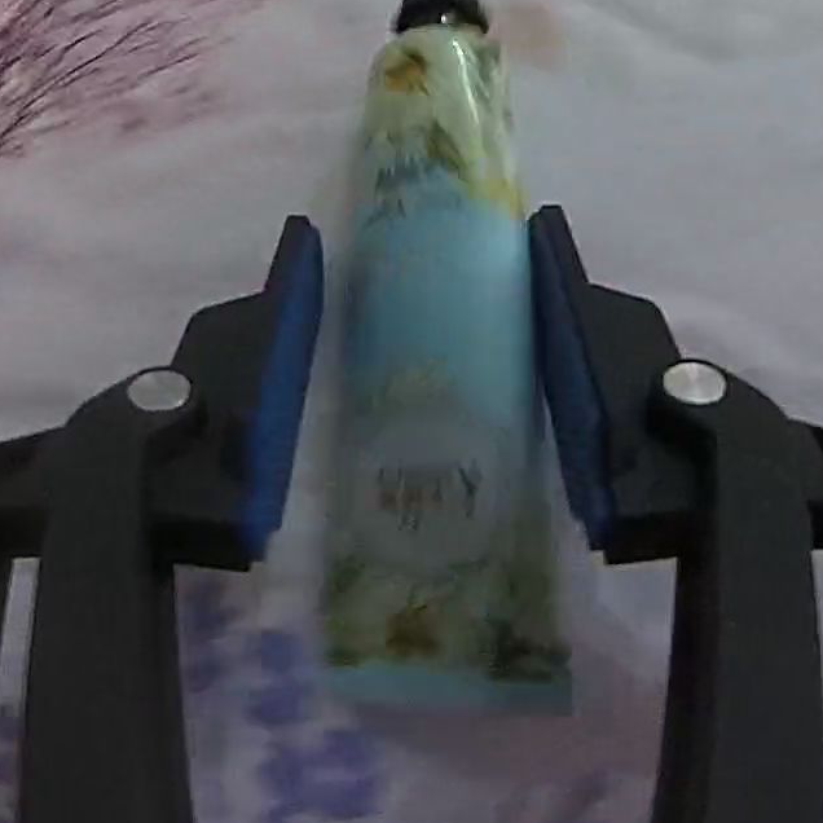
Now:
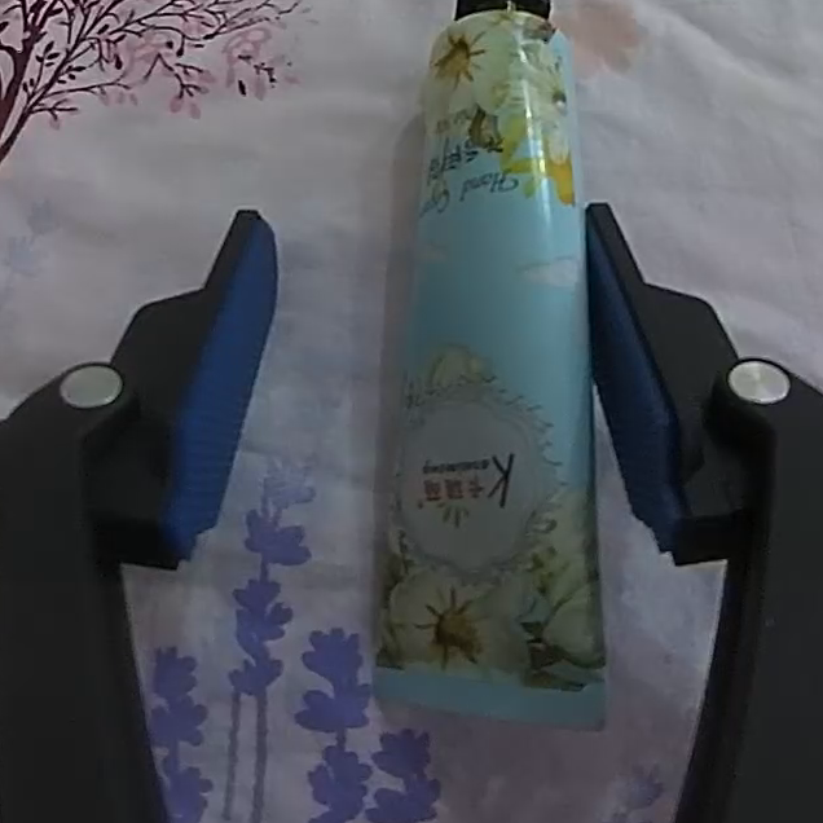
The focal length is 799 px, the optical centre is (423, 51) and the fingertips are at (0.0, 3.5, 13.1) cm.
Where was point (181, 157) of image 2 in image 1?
[130, 187]
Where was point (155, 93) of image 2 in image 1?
[106, 129]
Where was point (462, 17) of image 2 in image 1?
[403, 32]
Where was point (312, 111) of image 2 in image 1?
[250, 135]
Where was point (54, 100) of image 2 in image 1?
[15, 143]
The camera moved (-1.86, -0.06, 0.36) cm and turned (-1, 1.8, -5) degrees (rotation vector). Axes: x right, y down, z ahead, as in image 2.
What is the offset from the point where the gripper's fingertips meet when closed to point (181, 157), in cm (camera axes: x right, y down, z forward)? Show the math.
Same point in image 1: (130, 187)
Lens distortion: too large to triangulate
Depth ≈ 13.6 cm
Right of the camera ≈ -4.3 cm
Down from the camera ≈ 1.9 cm
Offset = (right, down, depth) − fingertips = (-4.3, 1.9, 13.6) − (0.0, 3.5, 13.1) = (-4.3, -1.6, 0.5) cm
Between the fingers? maybe
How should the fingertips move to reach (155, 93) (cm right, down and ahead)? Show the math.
Same point in image 1: (106, 129)
Lens distortion: too large to triangulate
Depth ≈ 14.5 cm
Right of the camera ≈ -5.1 cm
Down from the camera ≈ 0.8 cm
Offset = (right, down, depth) − fingertips = (-5.1, 0.8, 14.5) − (0.0, 3.5, 13.1) = (-5.1, -2.7, 1.4) cm
Between the fingers? no
